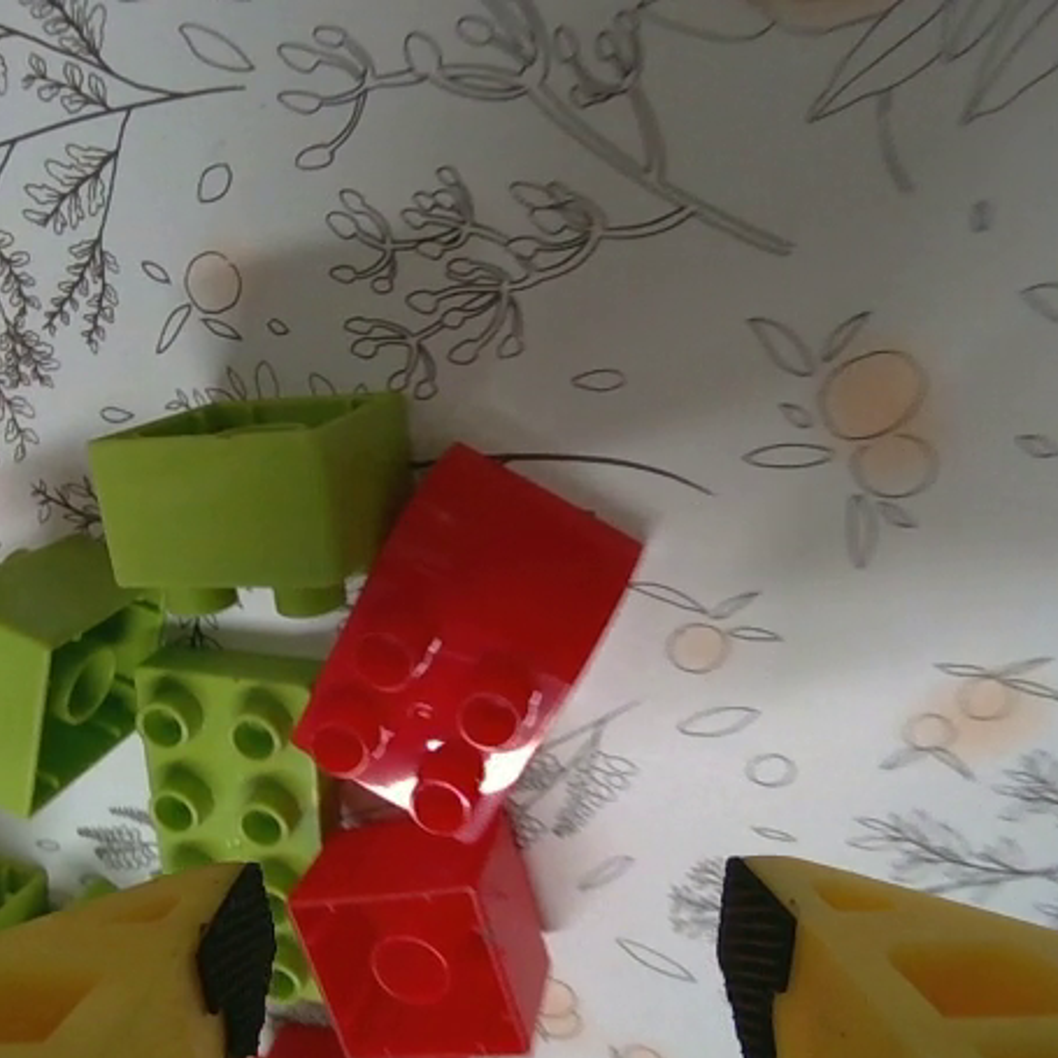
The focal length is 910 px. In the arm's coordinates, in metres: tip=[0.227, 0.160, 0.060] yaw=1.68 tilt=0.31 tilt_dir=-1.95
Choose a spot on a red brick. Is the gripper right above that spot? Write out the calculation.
Red brick: at (422, 942)
Spot straight below the gripper: (580, 694)
Gap right in the image ≈ -0.020 m
Gap up in the image ≈ -0.032 m
Image right, in the arm's axes = (cos(yaw), sin(yaw)) = (cos(1.68), sin(1.68)) = (-0.109, 0.994)
Image up, in the arm's axes = (-sin(yaw), cos(yaw)) = (-0.994, -0.109)
Move = gap right × image right + gap up × image up = -0.020 × (-0.109, 0.994) + (-0.032) × (-0.994, -0.109) = (0.034, -0.016) m
Goal = tip + move = (0.227, 0.160) + (0.034, -0.016) = (0.261, 0.144) m
Length of the move = √(0.034² + (-0.016)²) = 0.038 m
Lined up (within 0.02 m)? 0.038 ≥ 0.02, so no
